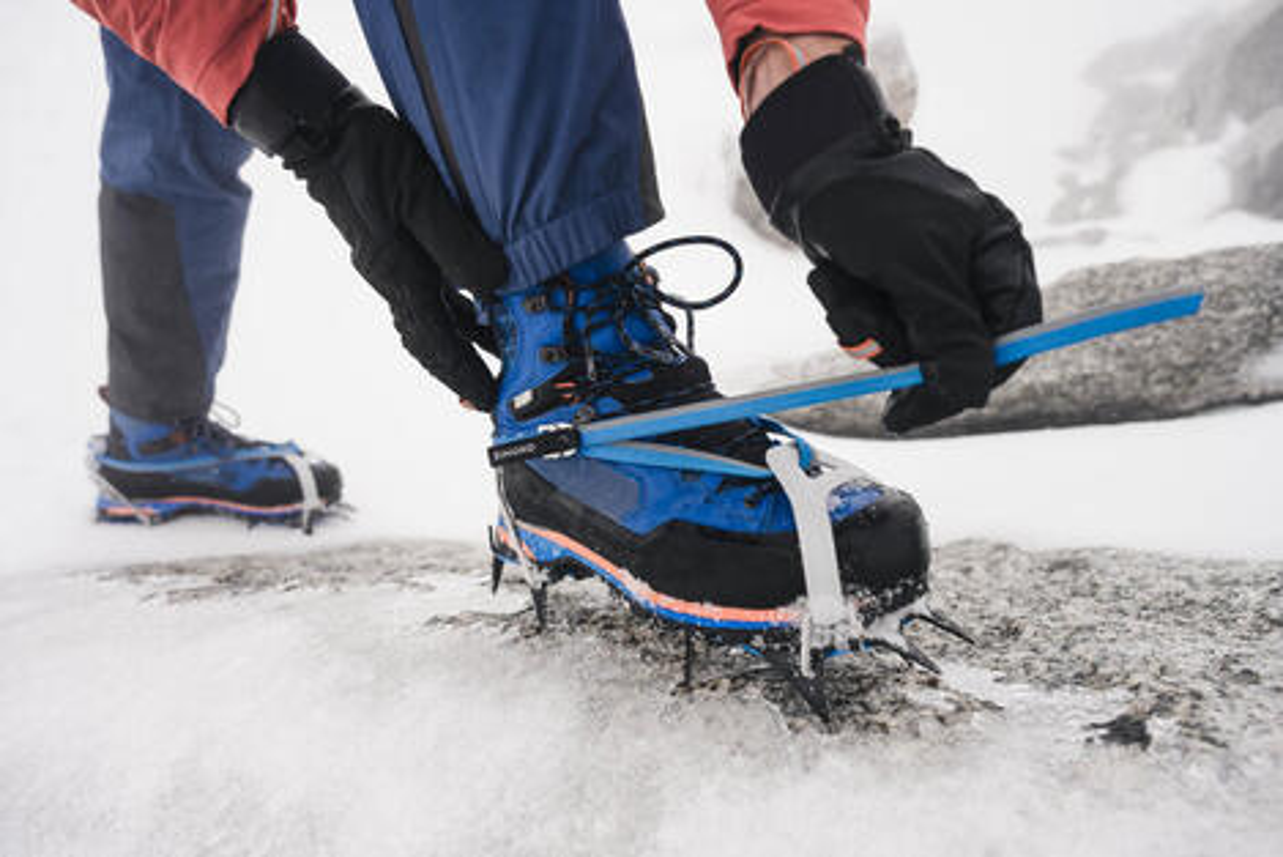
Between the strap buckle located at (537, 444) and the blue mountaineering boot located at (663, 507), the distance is eleven centimetres.
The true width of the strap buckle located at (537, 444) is two centimetres.
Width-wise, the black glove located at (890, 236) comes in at ten centimetres.
